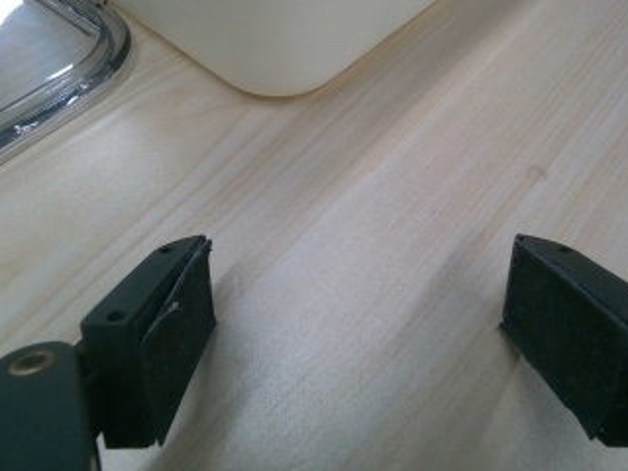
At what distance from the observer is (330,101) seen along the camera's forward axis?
0.143m

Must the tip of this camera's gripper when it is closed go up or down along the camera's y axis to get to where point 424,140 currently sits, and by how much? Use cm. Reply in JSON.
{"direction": "up", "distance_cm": 3.8}

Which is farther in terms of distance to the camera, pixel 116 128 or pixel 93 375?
pixel 116 128

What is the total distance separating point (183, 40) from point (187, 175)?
0.053 metres

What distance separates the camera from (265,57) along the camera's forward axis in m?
0.127

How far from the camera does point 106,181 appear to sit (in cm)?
12.6

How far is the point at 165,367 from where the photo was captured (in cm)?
7.1

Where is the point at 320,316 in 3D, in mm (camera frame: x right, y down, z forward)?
(2, 20, 106)

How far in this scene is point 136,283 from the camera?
73 millimetres

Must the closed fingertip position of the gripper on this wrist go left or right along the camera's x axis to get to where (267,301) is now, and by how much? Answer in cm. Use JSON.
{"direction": "left", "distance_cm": 2.2}

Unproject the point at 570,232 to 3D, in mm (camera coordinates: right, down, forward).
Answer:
(72, -1, 118)

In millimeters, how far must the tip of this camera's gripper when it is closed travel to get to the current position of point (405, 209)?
23

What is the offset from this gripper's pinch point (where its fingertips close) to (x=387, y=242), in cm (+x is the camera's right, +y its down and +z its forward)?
(0.9, -0.6, 0.3)

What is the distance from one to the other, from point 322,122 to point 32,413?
0.110 metres

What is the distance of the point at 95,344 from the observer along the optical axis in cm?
6.2

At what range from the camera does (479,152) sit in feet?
0.434

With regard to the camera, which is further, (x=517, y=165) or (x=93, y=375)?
(x=517, y=165)

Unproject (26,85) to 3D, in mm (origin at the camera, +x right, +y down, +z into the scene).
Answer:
(-98, -51, 144)

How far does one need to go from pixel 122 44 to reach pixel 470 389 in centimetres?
16.0

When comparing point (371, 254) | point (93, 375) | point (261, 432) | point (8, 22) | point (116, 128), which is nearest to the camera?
point (93, 375)

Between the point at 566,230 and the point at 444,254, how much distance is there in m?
0.036

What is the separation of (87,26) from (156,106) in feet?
0.171

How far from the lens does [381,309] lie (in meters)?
0.107

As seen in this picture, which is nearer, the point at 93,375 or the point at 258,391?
the point at 93,375

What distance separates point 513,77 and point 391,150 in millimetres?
57

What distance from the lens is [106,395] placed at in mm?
64

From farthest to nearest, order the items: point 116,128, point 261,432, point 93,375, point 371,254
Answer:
point 116,128 > point 371,254 > point 261,432 > point 93,375
